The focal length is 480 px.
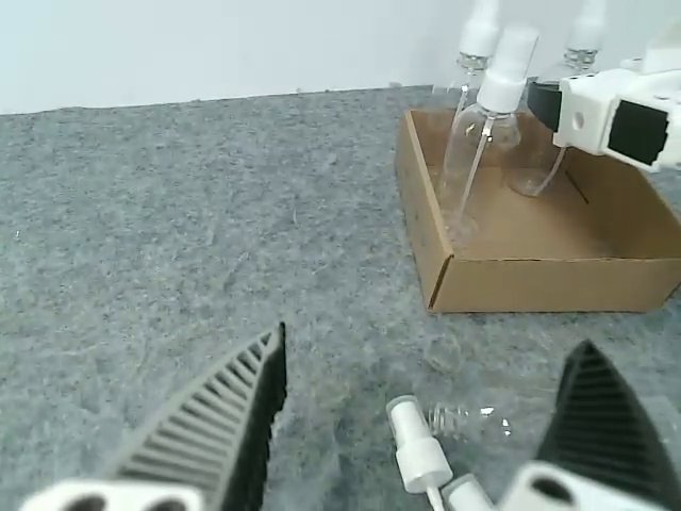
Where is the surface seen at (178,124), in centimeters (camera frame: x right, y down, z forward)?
(-16.1, -13.5, 47.9)

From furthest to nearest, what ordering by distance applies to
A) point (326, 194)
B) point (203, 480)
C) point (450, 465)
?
point (326, 194) → point (450, 465) → point (203, 480)

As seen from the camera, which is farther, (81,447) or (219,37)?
(219,37)

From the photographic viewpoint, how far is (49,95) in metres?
0.511

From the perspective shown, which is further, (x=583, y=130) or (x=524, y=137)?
(x=524, y=137)

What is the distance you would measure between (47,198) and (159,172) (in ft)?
0.296

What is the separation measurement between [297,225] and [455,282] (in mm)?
145

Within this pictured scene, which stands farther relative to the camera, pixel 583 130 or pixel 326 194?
pixel 326 194

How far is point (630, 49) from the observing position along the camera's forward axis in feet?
1.921

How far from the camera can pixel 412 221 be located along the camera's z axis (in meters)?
0.370

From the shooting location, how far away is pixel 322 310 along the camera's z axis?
1.095 feet

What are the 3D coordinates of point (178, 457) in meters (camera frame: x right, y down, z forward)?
(-0.028, 0.034, 0.083)

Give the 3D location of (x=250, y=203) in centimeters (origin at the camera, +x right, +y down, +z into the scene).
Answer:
(-7.5, -4.7, 40.5)

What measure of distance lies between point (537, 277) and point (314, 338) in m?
0.147

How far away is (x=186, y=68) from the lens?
526 mm

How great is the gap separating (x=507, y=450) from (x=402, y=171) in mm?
232

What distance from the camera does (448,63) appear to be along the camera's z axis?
0.575m

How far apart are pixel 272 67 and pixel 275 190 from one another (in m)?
0.201

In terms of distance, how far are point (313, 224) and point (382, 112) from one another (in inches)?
7.55

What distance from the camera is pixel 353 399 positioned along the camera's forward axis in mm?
291

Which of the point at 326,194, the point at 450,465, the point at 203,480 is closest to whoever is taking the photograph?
the point at 203,480

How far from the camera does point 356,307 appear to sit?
33.6cm

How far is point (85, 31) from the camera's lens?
480mm
